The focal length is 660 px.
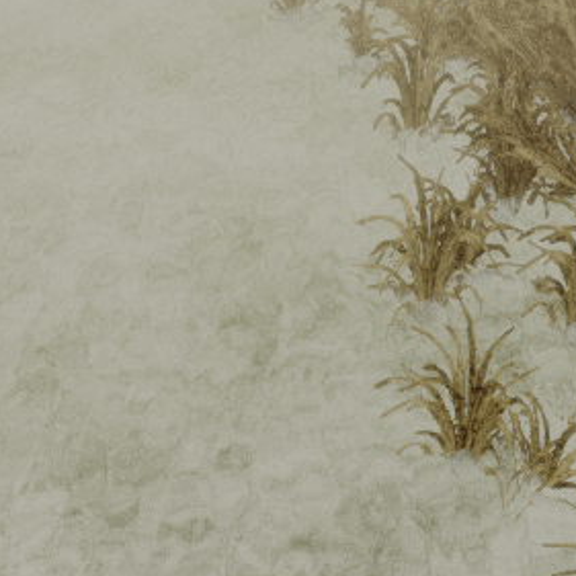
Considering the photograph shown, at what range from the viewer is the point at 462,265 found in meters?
4.82

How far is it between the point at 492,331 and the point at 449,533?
67.9 inches

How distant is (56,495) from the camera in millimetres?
5266

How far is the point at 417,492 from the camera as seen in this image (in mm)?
4860

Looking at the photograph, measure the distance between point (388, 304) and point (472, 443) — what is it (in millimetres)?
1847

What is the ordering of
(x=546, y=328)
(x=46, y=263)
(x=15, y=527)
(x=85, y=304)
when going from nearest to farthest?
(x=15, y=527), (x=546, y=328), (x=85, y=304), (x=46, y=263)

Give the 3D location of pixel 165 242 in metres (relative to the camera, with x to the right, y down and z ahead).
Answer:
(-1.23, -0.50, 6.78)

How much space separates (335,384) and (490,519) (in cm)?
154

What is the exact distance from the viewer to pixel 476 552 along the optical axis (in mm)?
4561

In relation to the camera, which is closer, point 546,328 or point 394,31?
point 546,328

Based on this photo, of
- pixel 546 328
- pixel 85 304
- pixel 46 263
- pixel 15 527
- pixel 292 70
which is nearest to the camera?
pixel 15 527

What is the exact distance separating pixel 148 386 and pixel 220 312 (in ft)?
2.92

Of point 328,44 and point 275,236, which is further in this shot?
point 328,44

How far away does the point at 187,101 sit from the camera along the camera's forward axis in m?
8.36

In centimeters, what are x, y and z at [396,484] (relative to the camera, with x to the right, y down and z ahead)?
(80, 139, 492)

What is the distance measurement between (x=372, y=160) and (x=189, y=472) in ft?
12.4

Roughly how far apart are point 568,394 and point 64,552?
3.87 m

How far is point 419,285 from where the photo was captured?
501 centimetres

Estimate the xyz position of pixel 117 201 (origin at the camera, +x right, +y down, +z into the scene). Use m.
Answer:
(-1.84, -0.98, 7.28)

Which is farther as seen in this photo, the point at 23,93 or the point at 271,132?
the point at 23,93

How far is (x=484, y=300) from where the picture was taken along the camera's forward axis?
19.0 feet

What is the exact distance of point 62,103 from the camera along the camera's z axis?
8.68 meters

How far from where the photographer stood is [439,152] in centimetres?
712
